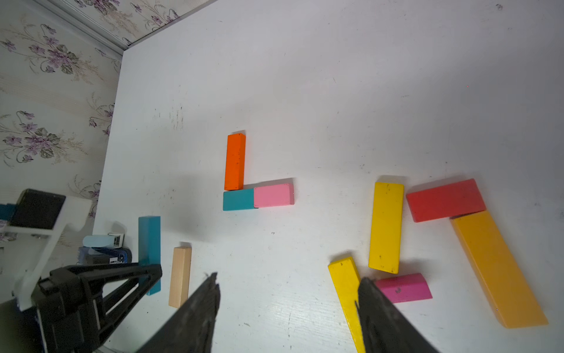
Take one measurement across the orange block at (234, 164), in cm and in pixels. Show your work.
Actual size ≈ 8.8 cm
Edges: (233, 190), (237, 133)
Apparent size = √((237 − 233)² + (190 − 133)²) = 57 px
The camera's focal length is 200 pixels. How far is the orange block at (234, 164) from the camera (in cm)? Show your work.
Distance = focal length × actual size ÷ apparent size = 200 × 8.8 ÷ 57 = 30.9 cm
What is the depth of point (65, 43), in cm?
53.8
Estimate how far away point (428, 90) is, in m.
0.239
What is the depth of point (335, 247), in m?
0.251
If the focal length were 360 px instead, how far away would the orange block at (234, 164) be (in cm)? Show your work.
Distance = focal length × actual size ÷ apparent size = 360 × 8.8 ÷ 57 = 55.6 cm
